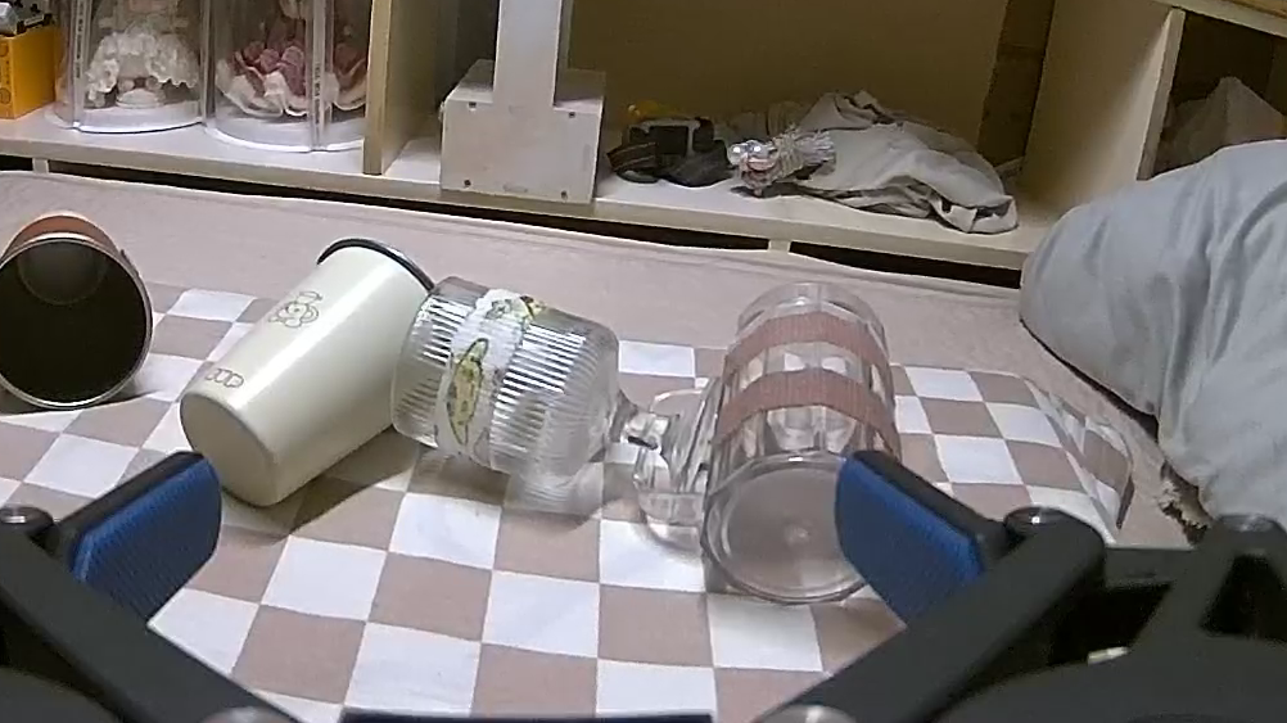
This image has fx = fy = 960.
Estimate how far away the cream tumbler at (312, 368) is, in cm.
39.1
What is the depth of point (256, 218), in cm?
76.4
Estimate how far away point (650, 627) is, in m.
0.324
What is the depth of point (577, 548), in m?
0.362
